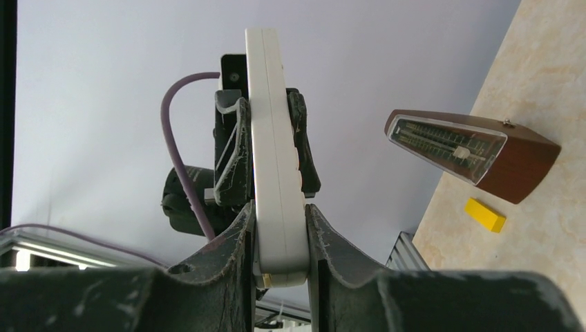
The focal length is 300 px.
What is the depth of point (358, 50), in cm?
60.1
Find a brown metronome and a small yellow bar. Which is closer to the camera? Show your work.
Brown metronome: at (489, 151), depth ≈ 38.7 cm
Small yellow bar: at (481, 212), depth ≈ 45.7 cm
Comparison: 38.7 < 45.7
Answer: brown metronome
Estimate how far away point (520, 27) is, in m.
0.502
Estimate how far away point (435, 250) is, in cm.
56.7
